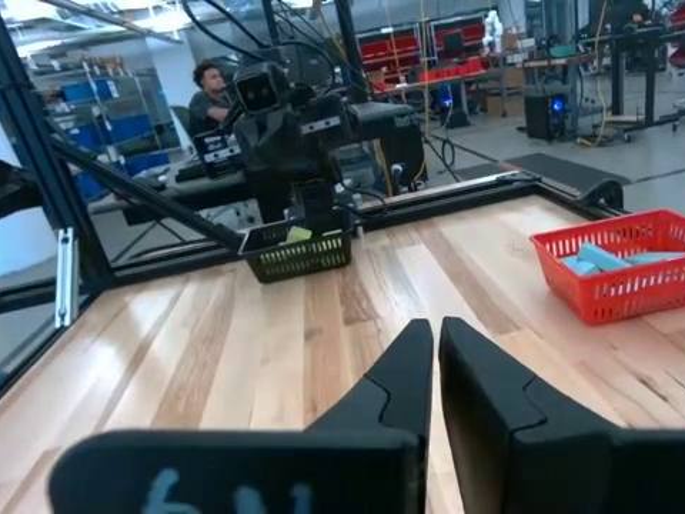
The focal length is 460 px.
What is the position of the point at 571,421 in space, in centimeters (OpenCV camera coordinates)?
(3.0, 2.1, 5.6)

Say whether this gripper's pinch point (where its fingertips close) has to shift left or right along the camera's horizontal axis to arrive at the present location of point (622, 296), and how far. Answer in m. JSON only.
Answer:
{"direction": "right", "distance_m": 0.217}

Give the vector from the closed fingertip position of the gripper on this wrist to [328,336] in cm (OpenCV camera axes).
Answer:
(-3.5, 6.3, 37.3)

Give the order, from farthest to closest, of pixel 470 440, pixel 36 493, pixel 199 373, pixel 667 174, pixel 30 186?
pixel 667 174
pixel 30 186
pixel 199 373
pixel 36 493
pixel 470 440

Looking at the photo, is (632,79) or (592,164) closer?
(592,164)

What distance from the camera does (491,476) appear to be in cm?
6.3

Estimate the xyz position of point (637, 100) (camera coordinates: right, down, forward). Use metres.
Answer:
(2.967, -1.579, 4.326)

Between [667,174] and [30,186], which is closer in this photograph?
[30,186]

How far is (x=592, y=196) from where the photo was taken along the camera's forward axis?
1.951ft

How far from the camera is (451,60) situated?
4551mm

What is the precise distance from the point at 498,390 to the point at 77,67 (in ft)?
17.168

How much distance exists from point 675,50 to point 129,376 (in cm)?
540.1

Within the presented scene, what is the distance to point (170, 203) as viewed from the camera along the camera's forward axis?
730 mm

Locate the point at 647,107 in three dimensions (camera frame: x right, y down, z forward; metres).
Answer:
(2.904, -1.427, 4.083)

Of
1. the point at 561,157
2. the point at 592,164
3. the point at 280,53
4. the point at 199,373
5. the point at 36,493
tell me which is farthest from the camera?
the point at 561,157

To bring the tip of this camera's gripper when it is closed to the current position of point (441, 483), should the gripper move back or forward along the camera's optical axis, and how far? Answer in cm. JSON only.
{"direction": "forward", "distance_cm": 17.2}

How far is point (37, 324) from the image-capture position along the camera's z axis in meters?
0.724

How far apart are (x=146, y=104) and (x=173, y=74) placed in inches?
15.07

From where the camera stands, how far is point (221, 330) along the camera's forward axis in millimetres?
547

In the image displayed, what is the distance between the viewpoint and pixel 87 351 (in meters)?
0.570

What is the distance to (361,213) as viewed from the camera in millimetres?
785

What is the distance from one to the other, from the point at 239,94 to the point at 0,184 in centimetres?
40.8

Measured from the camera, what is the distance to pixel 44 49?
432.8cm

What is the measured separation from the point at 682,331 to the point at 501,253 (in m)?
0.242

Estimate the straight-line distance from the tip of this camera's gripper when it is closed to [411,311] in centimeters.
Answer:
38.3

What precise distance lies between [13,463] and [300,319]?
0.274m

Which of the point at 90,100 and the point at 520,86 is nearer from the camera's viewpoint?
the point at 90,100
